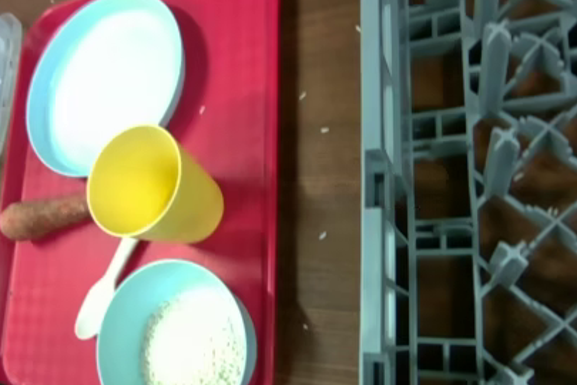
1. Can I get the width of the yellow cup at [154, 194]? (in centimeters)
My estimate is 9.1 centimeters.
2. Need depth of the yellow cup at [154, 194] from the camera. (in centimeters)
It's about 35.0 centimeters away.
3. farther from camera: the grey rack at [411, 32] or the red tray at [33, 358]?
I think the red tray.
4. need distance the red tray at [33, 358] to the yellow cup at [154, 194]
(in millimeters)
Straight line: 204 millimeters.
